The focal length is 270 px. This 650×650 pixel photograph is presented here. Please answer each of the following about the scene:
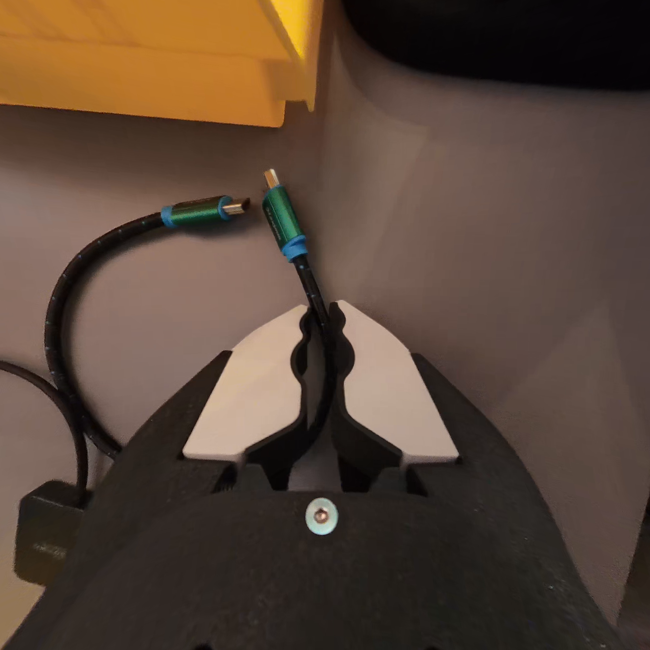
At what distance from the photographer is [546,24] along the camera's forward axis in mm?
110

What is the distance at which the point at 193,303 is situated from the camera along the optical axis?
0.15 metres

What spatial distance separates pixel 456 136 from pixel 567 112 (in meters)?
0.05

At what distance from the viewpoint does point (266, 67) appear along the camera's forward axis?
0.09 metres

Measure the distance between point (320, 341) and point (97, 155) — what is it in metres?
0.15

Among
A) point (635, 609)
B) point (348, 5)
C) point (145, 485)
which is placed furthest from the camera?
point (635, 609)

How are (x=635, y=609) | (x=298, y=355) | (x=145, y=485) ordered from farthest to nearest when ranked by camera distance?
(x=635, y=609)
(x=298, y=355)
(x=145, y=485)

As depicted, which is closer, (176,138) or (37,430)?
(176,138)

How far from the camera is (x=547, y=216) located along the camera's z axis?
0.441 ft

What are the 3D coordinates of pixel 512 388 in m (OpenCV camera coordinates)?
(0.100, 0.034, 0.146)

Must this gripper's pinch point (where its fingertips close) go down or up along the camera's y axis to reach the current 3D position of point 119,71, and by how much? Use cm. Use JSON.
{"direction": "up", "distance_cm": 8.7}

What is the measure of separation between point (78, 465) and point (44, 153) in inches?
6.84

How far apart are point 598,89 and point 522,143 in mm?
38

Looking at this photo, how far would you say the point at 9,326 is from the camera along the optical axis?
0.16 metres

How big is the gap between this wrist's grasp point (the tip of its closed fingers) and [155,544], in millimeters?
112

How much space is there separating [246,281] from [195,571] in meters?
0.12

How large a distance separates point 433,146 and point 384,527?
156 mm

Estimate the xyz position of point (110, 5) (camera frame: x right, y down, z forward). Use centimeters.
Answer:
(-5.8, -8.7, 7.4)

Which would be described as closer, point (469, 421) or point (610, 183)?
point (469, 421)

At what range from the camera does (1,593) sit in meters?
0.18

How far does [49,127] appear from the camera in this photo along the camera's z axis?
144mm

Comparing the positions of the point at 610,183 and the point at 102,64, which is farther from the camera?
the point at 610,183

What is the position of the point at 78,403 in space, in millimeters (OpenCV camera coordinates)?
(-143, 45, 158)

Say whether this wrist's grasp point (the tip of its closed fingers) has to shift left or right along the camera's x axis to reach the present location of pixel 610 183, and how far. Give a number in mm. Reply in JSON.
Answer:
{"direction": "right", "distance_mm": 138}

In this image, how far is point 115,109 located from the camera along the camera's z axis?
0.13 metres

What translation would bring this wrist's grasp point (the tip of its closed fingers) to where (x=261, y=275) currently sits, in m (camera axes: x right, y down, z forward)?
(-0.033, -0.018, 0.003)

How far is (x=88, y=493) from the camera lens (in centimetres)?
16.5
